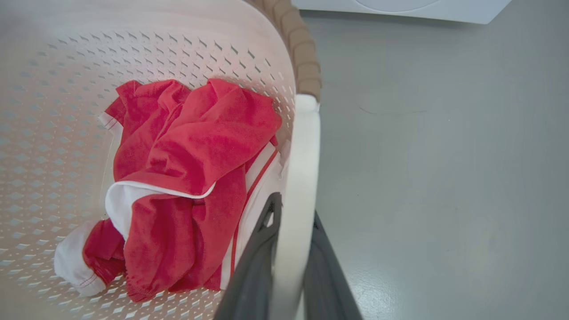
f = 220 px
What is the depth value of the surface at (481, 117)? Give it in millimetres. The distance between the lens and the surface at (481, 117) is 202 mm.
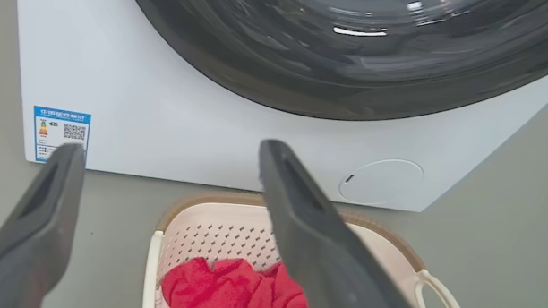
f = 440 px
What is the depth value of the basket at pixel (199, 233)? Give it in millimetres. The distance between the lens and the basket at pixel (199, 233) is 490 mm.
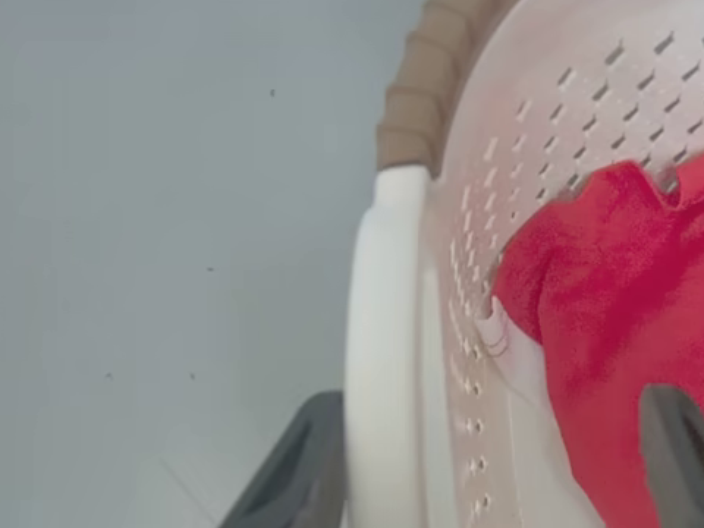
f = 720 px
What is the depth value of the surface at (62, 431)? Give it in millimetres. The distance between the lens and the surface at (62, 431) is 272 mm.
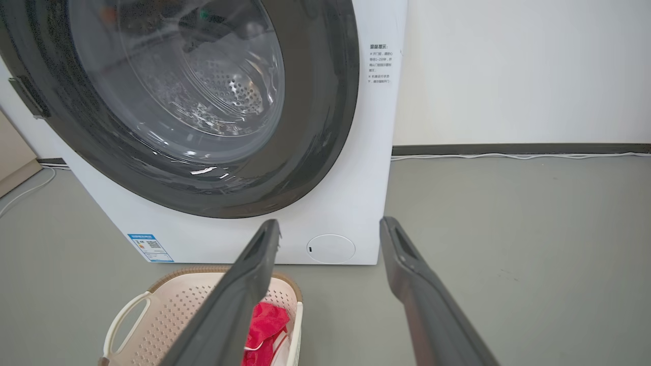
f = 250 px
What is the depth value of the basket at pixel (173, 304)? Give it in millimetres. The distance between the lens and the basket at pixel (173, 304) is 477 mm.
